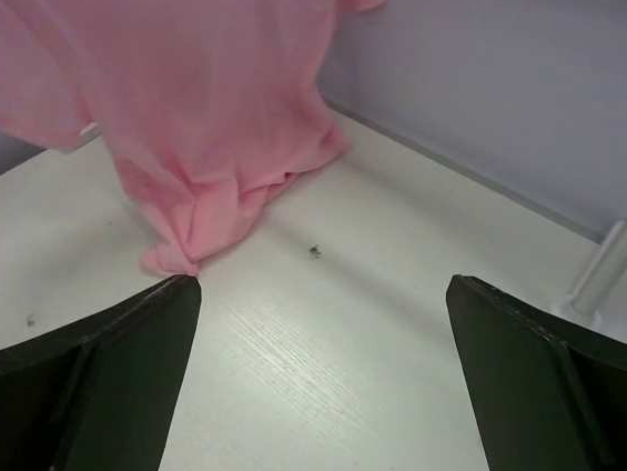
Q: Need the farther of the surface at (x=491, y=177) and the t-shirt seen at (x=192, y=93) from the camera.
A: The surface at (x=491, y=177)
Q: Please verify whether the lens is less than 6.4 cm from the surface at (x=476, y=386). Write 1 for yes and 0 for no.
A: 0
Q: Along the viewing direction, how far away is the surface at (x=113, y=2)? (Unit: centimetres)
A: 43.7 cm
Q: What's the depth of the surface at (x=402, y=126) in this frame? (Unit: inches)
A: 29.3 in
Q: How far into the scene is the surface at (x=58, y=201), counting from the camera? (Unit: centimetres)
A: 65.7 cm
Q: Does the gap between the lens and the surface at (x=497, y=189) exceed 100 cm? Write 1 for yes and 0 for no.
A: 0
